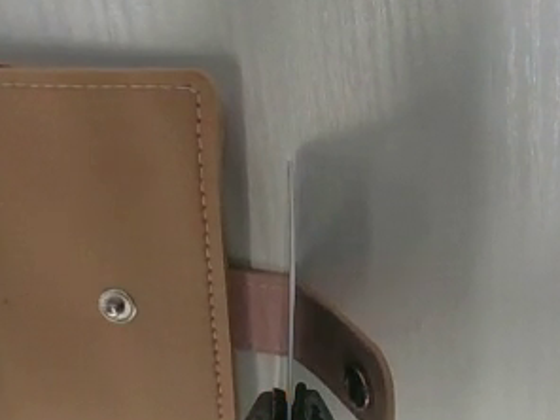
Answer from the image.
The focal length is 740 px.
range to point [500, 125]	5.6 inches
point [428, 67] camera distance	5.6 inches
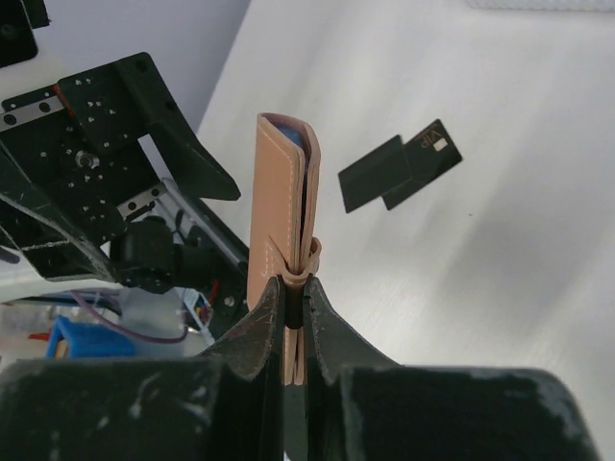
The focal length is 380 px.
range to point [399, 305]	13.6 inches
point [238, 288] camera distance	20.2 inches
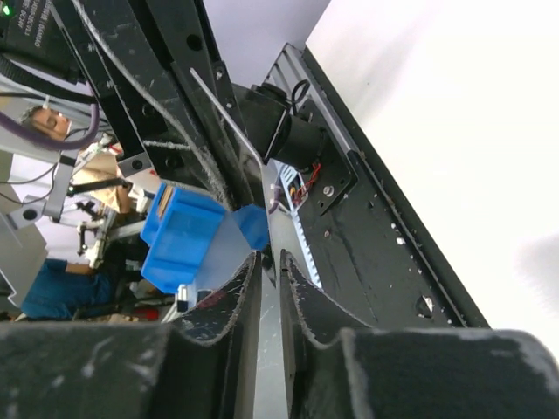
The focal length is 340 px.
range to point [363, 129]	16.1 inches
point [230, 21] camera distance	24.5 inches
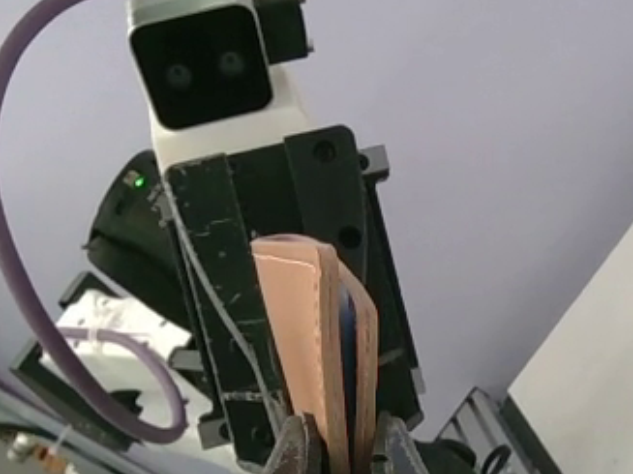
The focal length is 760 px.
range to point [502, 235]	32.4 inches
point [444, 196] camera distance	32.1 inches
